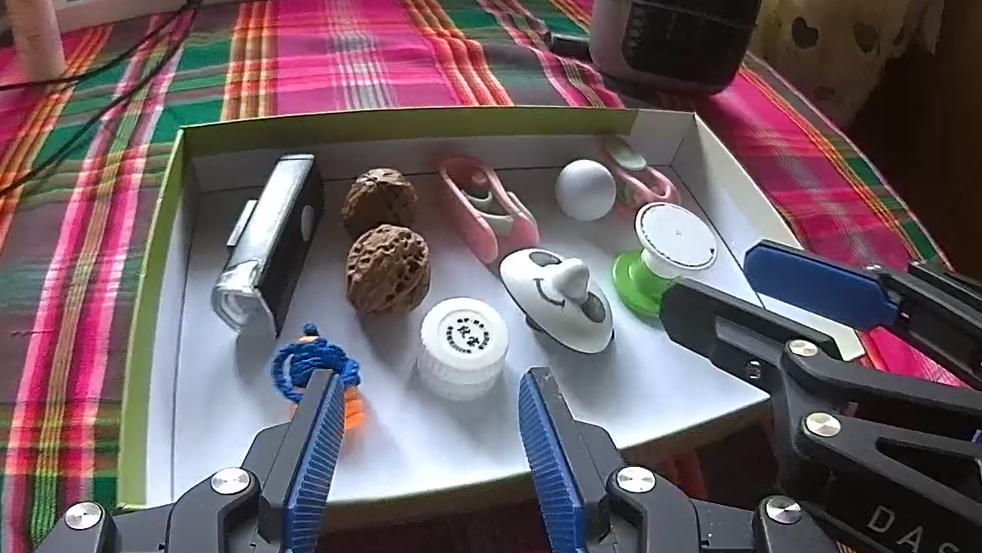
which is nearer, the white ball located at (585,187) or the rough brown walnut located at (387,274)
The rough brown walnut is closer.
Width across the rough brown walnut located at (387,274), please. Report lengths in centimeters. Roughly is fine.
I'd estimate 3cm.
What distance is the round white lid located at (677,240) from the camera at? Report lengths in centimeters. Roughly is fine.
Roughly 17cm.
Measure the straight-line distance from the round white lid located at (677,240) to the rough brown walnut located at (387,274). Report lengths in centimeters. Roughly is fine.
Around 10cm, point to point.
